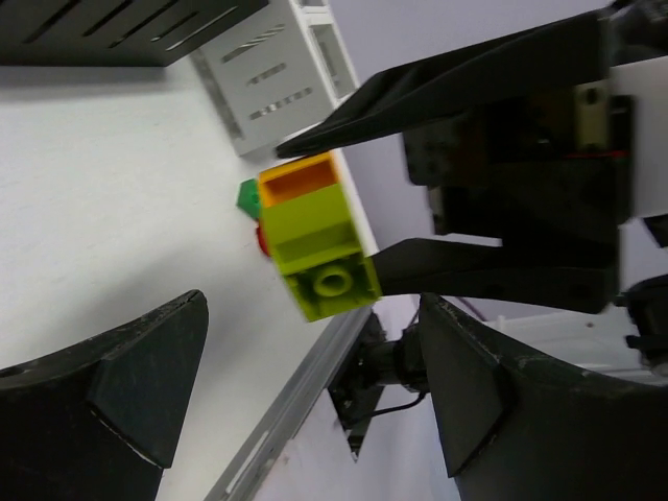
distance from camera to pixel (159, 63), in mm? That's 379 mm.
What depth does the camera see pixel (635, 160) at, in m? Approximately 0.15 m.
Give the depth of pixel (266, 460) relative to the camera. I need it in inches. I'd say 16 in.
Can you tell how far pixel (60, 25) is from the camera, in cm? Approximately 24 cm.
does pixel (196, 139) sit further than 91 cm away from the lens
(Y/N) N
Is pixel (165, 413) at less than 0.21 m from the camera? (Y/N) Y
